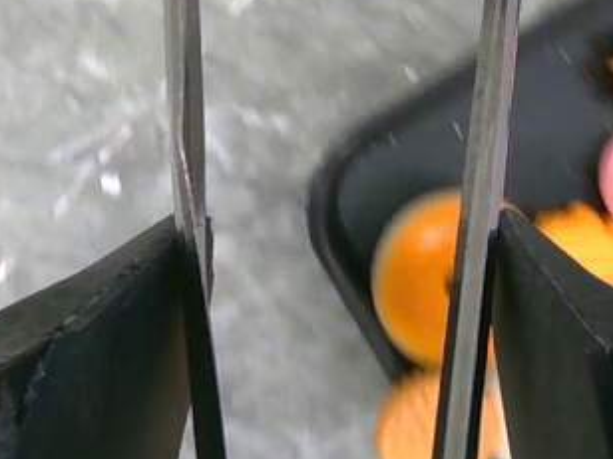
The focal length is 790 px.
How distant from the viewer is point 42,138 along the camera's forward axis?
283 mm

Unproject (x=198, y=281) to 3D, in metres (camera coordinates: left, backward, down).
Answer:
(0.018, -0.139, 0.009)

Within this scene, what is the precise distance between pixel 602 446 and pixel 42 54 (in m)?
0.250

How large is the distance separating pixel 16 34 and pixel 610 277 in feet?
0.825

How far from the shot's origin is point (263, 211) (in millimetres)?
306

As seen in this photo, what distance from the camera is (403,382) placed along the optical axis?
1.002 ft

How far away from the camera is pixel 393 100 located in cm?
30.7

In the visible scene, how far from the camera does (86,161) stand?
0.945ft

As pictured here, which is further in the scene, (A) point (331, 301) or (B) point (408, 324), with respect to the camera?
(A) point (331, 301)

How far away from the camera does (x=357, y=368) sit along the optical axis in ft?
1.086

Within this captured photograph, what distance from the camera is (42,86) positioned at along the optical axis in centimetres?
27.8

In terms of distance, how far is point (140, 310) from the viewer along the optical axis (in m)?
0.110

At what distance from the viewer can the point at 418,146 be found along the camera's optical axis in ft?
1.023

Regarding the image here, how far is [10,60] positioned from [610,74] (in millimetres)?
238

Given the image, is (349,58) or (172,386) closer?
(172,386)

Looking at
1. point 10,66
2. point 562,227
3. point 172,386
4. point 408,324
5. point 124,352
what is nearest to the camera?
point 124,352

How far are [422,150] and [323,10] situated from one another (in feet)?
0.225

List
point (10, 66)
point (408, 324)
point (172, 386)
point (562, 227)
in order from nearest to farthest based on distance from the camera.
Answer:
point (172, 386)
point (10, 66)
point (408, 324)
point (562, 227)

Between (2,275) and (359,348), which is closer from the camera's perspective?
(2,275)

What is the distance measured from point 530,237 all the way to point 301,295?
0.656 ft

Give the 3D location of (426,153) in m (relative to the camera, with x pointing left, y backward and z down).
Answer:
(-0.049, -0.314, -0.031)

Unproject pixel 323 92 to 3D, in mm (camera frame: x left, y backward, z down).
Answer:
(-7, -300, -53)
